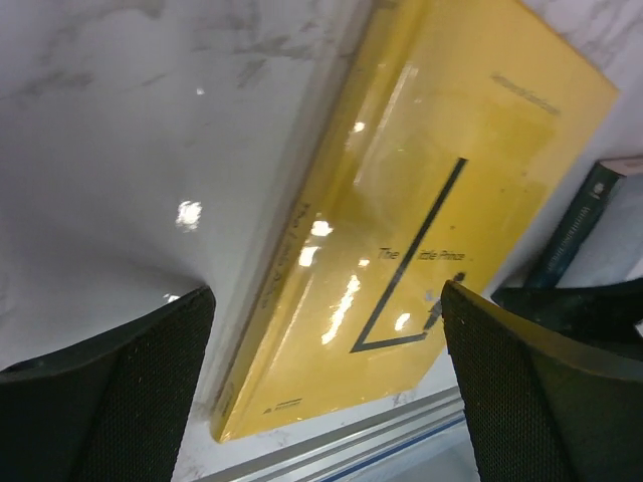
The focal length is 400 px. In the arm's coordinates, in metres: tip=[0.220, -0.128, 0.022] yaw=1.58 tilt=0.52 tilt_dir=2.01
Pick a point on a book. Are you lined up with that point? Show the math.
Book: pixel (469, 107)
Spot straight below the gripper: (315, 281)
Gap right in the picture ≈ 0.063 m
Gap up in the picture ≈ 0.058 m
Picture right, in the arm's axes = (cos(yaw), sin(yaw)) = (cos(1.58), sin(1.58)) = (-0.009, 1.000)
Picture up, in the arm's axes = (-sin(yaw), cos(yaw)) = (-1.000, -0.009)
Move = gap right * picture right + gap up * picture up = 0.063 * (-0.009, 1.000) + 0.058 * (-1.000, -0.009) = (-0.059, 0.062) m
New position = tip + move = (0.220, -0.128) + (-0.059, 0.062) = (0.161, -0.066) m
Length of the move = sqrt((-0.059)^2 + 0.062^2) = 0.086 m
Lined up (within 0.02 m)? 0.086 >= 0.02, so no
